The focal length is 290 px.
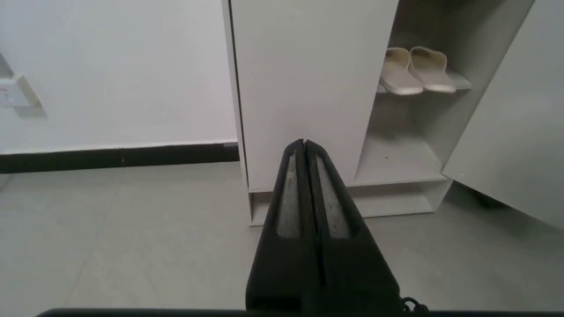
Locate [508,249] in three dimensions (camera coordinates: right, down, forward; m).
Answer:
(0.575, 0.223, 0.727)

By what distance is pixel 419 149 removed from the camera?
76.8 centimetres

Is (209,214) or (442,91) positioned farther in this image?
(209,214)

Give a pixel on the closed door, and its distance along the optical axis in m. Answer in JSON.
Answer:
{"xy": [308, 79], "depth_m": 0.481}

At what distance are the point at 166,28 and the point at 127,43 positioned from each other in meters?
0.103

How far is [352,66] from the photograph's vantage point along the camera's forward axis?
0.477m

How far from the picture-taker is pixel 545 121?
51.0cm

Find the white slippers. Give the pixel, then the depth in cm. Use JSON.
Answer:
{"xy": [421, 70], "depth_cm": 61.3}

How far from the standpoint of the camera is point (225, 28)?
1.328 feet

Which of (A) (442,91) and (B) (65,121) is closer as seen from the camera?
(A) (442,91)

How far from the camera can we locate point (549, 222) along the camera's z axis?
582 mm

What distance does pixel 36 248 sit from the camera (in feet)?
2.331

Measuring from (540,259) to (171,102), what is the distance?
1.021 meters

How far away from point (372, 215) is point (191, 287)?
478 mm

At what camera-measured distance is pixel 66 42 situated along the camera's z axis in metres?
0.661

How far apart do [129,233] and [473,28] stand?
36.05 inches

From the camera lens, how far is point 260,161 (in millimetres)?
584

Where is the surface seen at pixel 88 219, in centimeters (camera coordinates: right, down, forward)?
(-50.9, 15.4, 76.8)
